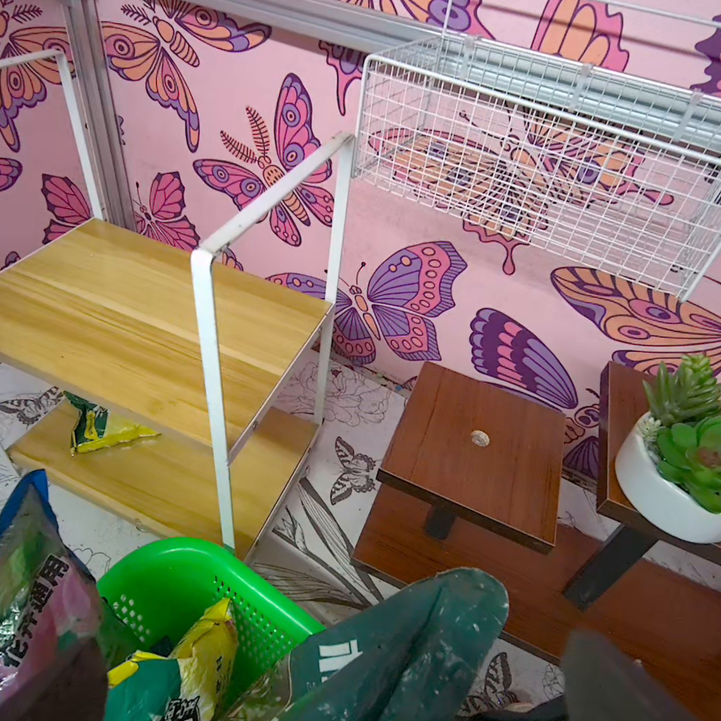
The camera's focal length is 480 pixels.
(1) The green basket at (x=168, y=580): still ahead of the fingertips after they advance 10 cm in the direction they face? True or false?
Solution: true
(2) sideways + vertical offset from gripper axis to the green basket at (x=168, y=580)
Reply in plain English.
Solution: To line the gripper up with the green basket at (x=168, y=580) in its own frame, it should move 14.8 cm left and 22.9 cm down.
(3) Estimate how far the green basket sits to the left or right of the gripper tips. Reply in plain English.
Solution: The off-center distance of the green basket from the gripper centerline is 14.8 cm left.
